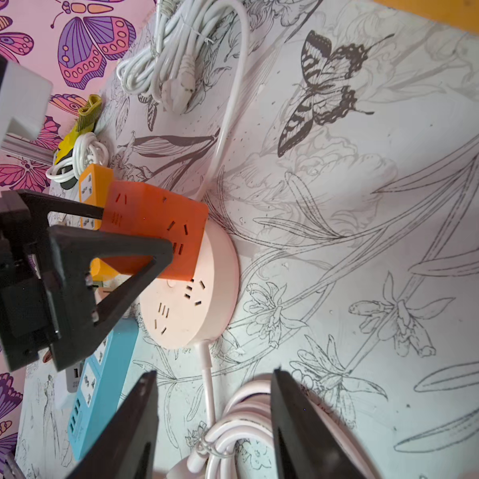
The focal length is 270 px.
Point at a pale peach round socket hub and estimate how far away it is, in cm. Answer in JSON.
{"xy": [187, 310], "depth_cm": 21.4}
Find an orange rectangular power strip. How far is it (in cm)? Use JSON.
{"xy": [144, 210], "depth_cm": 17.8}
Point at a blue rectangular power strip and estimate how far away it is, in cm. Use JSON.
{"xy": [101, 381], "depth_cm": 30.2}
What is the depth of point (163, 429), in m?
0.256
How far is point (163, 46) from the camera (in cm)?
33.8
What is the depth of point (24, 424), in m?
0.578
